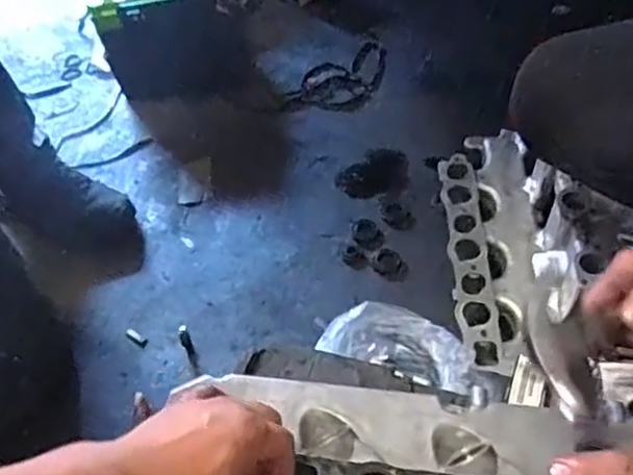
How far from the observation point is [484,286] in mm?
847

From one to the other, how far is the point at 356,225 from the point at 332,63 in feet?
1.483

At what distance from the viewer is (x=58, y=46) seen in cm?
148.0

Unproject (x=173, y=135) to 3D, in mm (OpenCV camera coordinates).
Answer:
(-262, -186, 1203)

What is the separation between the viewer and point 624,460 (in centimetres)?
39.8

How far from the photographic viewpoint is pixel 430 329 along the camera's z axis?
81.9 centimetres

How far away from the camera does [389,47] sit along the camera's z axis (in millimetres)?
1335

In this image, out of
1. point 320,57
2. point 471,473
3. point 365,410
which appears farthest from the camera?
point 320,57

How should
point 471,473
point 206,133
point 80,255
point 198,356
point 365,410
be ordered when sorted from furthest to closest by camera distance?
point 206,133 → point 80,255 → point 198,356 → point 365,410 → point 471,473

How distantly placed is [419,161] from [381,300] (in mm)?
275

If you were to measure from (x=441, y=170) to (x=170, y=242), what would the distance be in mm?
431

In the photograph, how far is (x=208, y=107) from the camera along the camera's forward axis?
4.103 feet

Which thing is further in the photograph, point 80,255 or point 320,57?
point 320,57

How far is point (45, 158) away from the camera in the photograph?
3.321ft

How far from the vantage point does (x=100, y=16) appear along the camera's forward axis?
119.1 centimetres

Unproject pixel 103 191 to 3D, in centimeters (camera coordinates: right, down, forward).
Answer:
(-33.6, -7.3, 103.6)

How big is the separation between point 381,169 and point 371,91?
232 mm

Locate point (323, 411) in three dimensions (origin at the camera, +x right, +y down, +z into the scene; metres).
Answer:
(0.005, 0.136, 0.511)

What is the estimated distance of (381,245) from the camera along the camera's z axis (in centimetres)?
98.4

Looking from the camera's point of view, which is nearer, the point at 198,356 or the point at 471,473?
the point at 471,473

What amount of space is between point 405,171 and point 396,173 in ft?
0.052

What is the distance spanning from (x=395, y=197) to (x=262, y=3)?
66.2cm

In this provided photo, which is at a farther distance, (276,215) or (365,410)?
(276,215)
